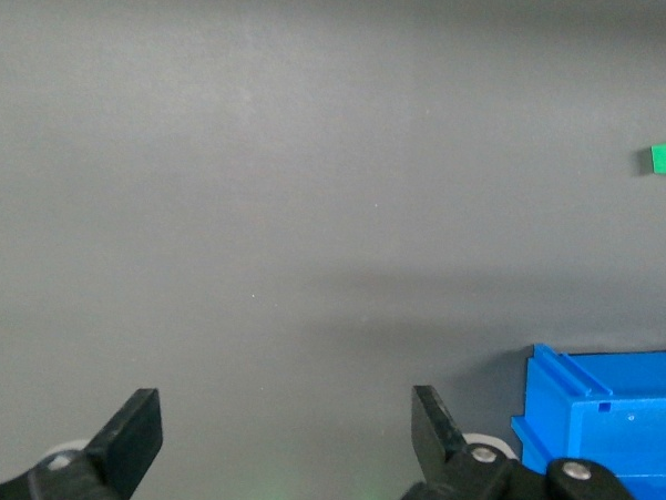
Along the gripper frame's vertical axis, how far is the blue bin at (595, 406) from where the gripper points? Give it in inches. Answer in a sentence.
The up/down move of the end effector in its own frame that lines it up with the blue bin at (595, 406) is 5.2 in down.
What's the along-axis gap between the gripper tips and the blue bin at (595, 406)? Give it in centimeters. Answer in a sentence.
Measured along the approach axis, the fingertips are short of the blue bin at (595, 406) by 29.1 cm.
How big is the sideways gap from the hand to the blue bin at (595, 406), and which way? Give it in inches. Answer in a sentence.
The off-center distance of the blue bin at (595, 406) from the gripper centerline is 12.5 in to the right.
